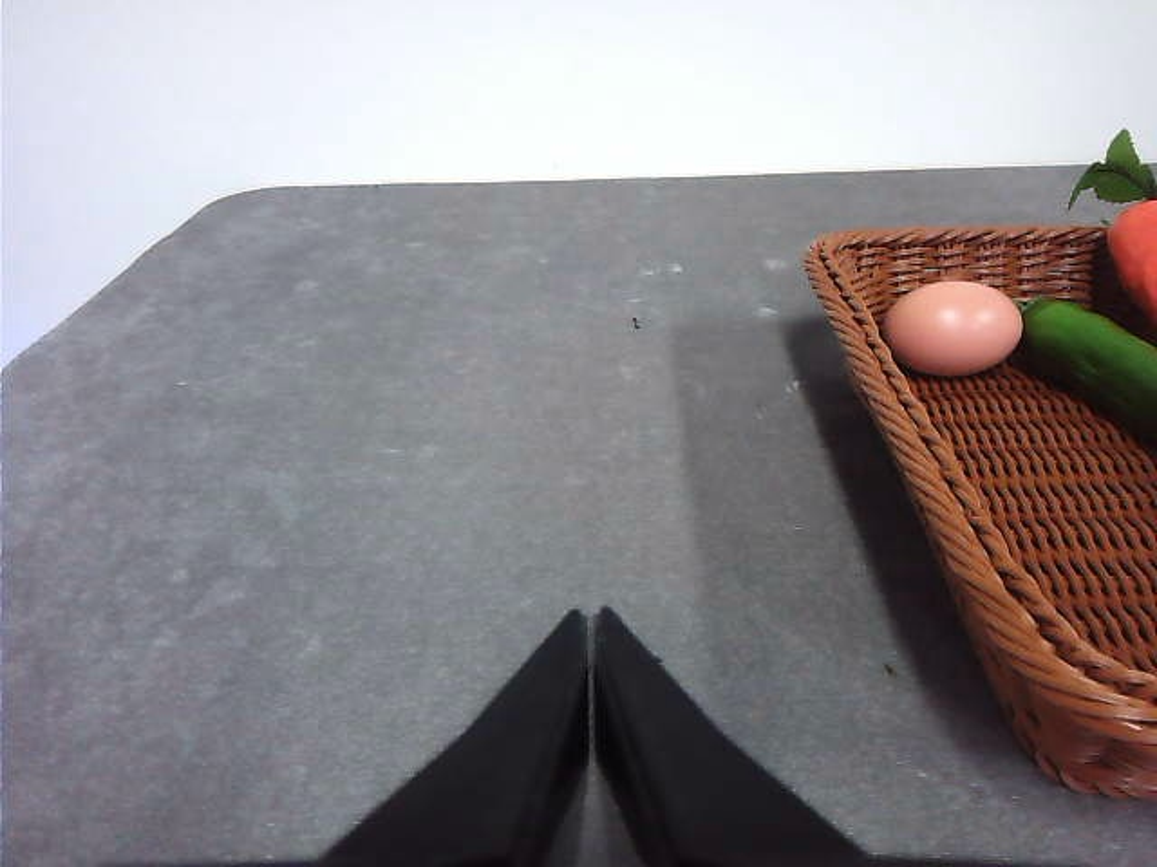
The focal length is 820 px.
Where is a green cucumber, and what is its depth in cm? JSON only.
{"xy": [1078, 347], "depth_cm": 35.6}
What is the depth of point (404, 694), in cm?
25.7
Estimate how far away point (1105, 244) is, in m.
0.395
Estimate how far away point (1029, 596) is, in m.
0.206
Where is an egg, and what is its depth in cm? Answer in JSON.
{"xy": [953, 326], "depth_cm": 36.4}
